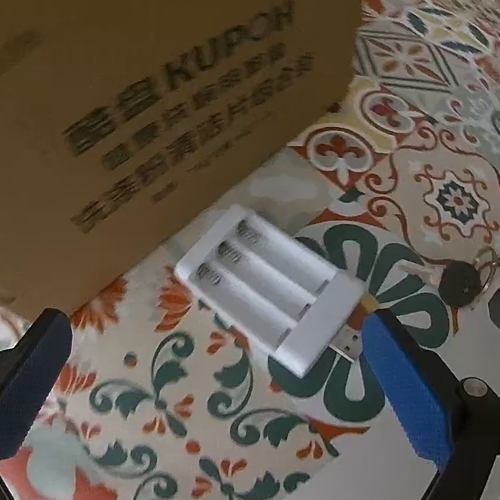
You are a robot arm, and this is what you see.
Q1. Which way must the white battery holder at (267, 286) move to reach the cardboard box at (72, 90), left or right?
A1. left

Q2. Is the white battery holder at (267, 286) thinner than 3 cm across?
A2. no

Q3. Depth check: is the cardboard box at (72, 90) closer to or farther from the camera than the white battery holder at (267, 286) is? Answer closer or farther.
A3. closer

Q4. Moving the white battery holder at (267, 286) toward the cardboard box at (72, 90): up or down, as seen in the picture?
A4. up

